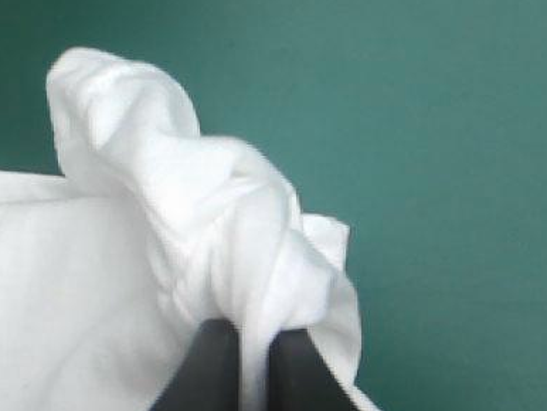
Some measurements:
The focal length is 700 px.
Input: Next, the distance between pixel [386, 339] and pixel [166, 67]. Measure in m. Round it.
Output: 0.10
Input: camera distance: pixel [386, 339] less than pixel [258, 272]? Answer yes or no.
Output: no
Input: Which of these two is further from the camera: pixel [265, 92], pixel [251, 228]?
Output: pixel [265, 92]
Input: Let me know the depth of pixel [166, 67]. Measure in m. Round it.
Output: 0.21
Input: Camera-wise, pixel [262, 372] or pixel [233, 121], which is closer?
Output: pixel [262, 372]
